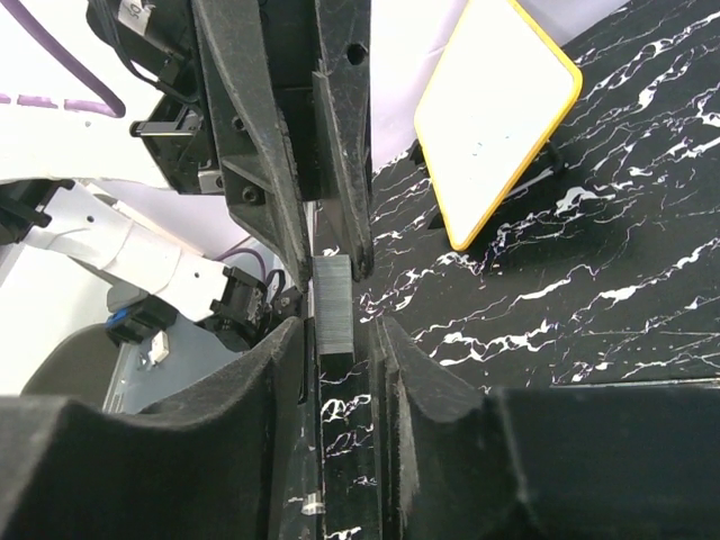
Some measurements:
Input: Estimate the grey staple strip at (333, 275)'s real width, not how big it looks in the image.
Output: 12 millimetres.
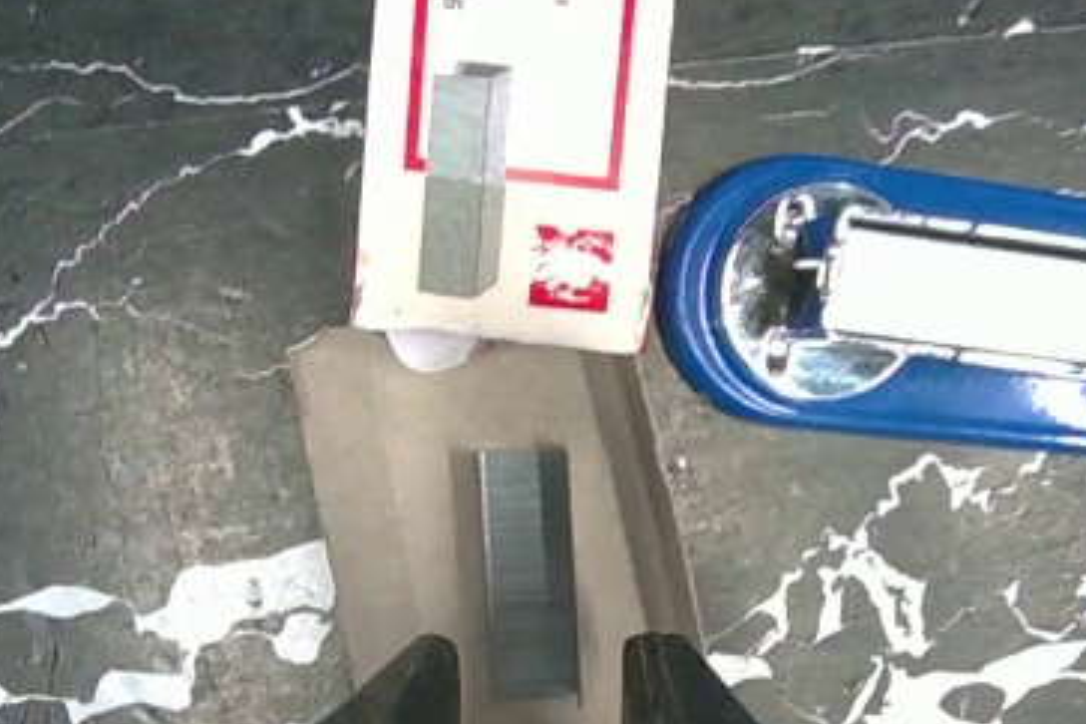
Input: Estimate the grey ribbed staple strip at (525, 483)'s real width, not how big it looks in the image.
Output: 12 millimetres.
